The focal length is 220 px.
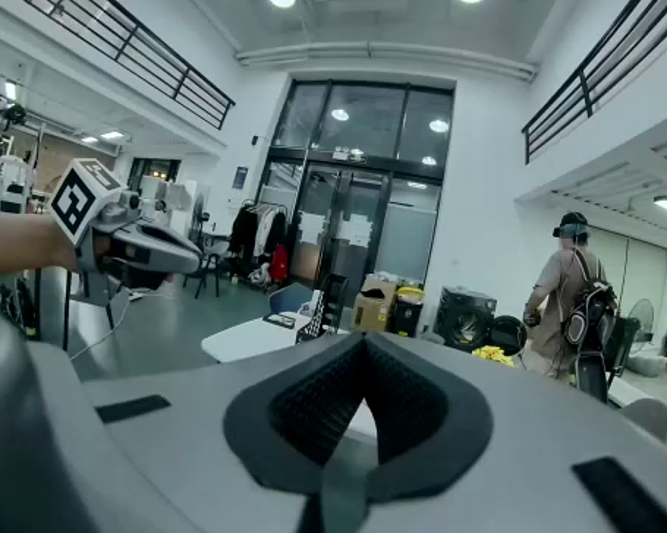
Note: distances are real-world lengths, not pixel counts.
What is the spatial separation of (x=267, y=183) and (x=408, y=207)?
2854mm

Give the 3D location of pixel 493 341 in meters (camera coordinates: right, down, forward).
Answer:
(1.793, 0.954, 2.157)

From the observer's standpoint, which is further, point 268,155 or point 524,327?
point 268,155

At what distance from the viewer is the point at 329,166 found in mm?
3860

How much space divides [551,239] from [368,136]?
3718mm

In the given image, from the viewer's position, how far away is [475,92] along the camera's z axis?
8.575ft

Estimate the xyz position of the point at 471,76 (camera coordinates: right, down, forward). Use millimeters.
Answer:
(2427, -3383, 2578)

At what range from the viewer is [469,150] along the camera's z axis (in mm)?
2813

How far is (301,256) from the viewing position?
4171mm

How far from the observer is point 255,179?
13.576 ft

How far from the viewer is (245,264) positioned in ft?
13.106

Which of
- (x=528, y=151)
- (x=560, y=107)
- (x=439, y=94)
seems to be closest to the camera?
(x=560, y=107)

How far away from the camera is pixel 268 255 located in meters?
3.765

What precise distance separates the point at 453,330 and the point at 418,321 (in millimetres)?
725

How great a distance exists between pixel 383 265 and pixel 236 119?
443.4 centimetres

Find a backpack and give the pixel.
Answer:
(592, 315)

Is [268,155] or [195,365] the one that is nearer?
[195,365]

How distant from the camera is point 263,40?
11.797 ft
